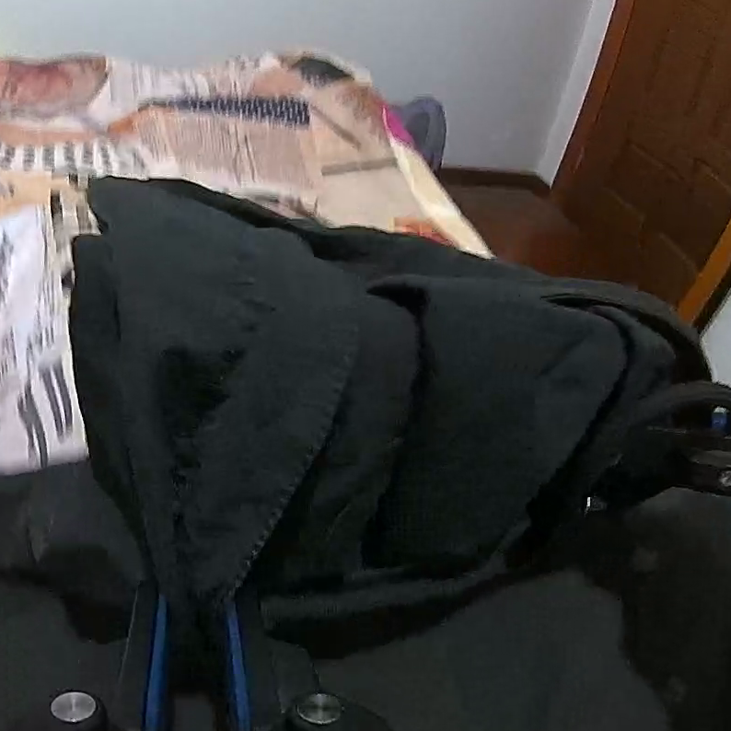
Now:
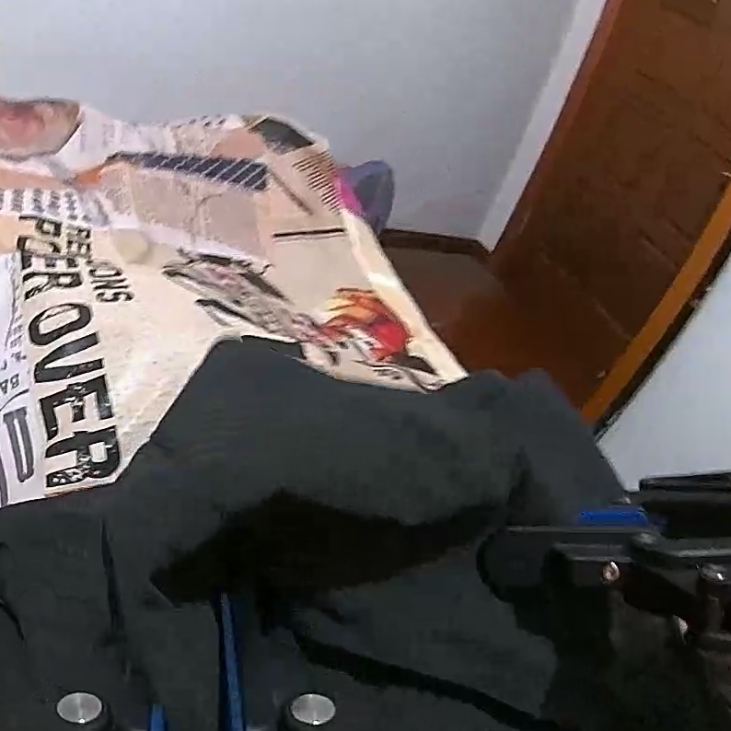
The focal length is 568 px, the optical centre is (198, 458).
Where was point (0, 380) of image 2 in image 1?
[35, 335]
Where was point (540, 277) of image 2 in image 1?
[602, 209]
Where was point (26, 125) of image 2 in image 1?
[51, 83]
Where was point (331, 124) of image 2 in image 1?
[374, 64]
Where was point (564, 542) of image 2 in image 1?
moved
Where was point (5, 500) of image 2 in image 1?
[45, 459]
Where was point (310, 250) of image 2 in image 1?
[363, 183]
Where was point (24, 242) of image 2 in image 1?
[57, 197]
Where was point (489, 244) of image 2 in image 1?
[547, 177]
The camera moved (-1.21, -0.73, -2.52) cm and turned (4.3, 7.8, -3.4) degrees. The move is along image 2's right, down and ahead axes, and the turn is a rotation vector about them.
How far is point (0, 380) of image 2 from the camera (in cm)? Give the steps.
Same point in image 1: (35, 335)
Lens distortion: too large to triangulate
Estimated depth ≈ 32.5 cm
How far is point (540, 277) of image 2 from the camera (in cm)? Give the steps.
Same point in image 1: (602, 209)
Lens distortion: too large to triangulate
Estimated depth ≈ 180.6 cm
